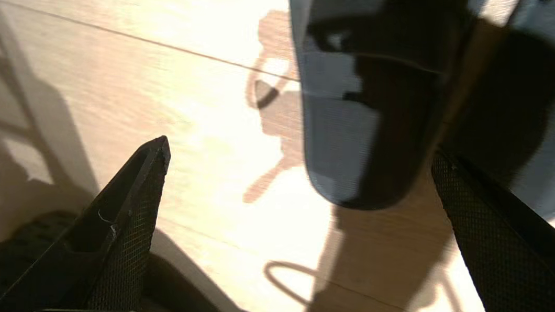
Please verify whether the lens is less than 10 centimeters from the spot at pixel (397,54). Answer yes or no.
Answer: no
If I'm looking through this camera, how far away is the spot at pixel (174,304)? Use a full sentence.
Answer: From the viewpoint of this photo, the spot at pixel (174,304) is 45.7 centimeters away.
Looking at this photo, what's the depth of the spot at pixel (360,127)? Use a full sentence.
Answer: The camera sees the spot at pixel (360,127) at a depth of 22.2 centimeters.
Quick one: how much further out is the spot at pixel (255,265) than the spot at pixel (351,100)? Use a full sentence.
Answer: The additional distance from the camera to the spot at pixel (255,265), beyond the spot at pixel (351,100), is 13.3 centimeters.
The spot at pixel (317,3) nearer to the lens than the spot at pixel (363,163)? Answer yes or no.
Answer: yes
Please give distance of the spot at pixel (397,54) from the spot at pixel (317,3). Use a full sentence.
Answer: The direct distance between the spot at pixel (397,54) and the spot at pixel (317,3) works out to 5.1 centimeters.
